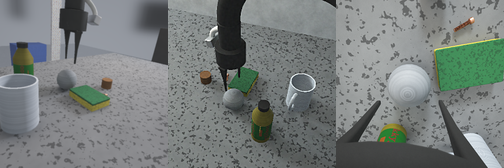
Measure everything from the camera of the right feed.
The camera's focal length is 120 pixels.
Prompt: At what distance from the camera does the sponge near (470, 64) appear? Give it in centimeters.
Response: 18.4 cm or so.

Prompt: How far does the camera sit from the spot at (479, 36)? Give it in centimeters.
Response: It's roughly 19.3 cm from the lens.

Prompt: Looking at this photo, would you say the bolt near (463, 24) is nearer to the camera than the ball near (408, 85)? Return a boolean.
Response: false

